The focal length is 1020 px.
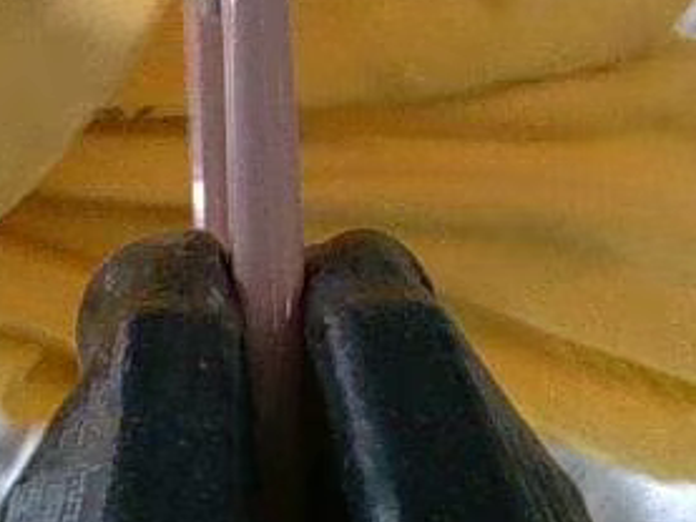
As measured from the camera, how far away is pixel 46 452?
0.07 meters

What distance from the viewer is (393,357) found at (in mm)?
69

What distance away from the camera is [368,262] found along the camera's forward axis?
0.08m

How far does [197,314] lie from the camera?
0.238ft

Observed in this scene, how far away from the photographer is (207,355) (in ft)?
0.23

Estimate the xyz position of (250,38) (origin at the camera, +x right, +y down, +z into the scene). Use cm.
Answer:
(-0.9, -2.1, 9.5)

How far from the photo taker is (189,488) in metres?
0.06

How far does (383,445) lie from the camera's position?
2.51 inches

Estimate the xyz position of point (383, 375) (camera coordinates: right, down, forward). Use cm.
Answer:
(0.2, 0.7, 6.8)

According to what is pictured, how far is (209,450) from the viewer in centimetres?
6.2

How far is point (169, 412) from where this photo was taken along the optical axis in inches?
2.50
